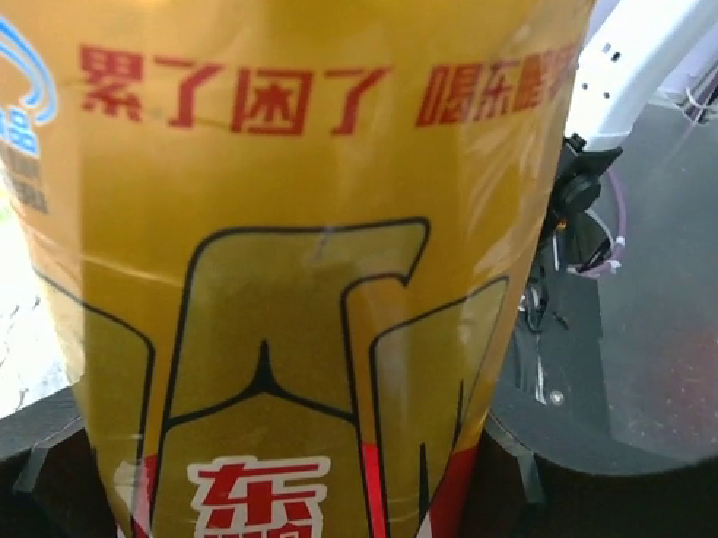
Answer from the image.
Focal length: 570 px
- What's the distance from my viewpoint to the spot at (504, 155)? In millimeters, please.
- About 62 mm.
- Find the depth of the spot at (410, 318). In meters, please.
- The camera is 0.065 m from the spot at (410, 318).
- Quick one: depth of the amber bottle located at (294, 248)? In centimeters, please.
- Depth: 5.7 cm.
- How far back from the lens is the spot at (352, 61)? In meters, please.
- Close to 0.050 m.
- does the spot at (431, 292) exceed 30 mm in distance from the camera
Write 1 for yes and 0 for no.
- 1
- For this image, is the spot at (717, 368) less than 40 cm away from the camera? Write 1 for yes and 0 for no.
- 0
